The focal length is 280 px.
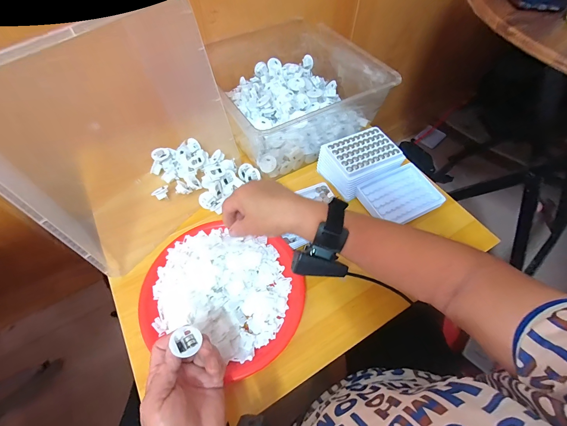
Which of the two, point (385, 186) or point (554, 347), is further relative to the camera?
point (385, 186)

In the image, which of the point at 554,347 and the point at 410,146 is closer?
the point at 554,347

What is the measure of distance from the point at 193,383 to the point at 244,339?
89 mm

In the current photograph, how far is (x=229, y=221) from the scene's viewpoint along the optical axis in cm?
39.5

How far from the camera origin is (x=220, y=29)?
547 millimetres

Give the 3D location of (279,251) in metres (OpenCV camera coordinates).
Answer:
(-0.007, 0.062, 0.444)

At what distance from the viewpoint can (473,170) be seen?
1298 mm

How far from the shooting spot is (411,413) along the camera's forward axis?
0.217 meters

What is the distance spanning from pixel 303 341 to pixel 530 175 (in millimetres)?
654

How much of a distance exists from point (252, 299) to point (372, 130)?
0.380 meters

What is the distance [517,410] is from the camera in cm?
18.2

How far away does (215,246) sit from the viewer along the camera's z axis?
437 mm

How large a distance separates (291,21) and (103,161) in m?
0.491

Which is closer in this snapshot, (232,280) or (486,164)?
(232,280)

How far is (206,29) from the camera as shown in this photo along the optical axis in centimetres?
52.8

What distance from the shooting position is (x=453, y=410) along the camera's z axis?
20.5 centimetres

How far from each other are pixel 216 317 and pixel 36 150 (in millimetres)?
356

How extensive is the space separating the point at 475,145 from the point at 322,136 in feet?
3.519

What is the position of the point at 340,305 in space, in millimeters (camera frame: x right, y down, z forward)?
(83, 136, 408)

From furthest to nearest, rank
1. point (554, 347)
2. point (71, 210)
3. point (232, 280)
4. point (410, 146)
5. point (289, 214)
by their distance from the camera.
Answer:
1. point (410, 146)
2. point (71, 210)
3. point (232, 280)
4. point (289, 214)
5. point (554, 347)

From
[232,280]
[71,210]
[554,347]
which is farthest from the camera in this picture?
[71,210]

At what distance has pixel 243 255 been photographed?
1.427 feet

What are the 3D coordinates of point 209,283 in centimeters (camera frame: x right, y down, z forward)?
(-10.7, 10.2, 40.1)
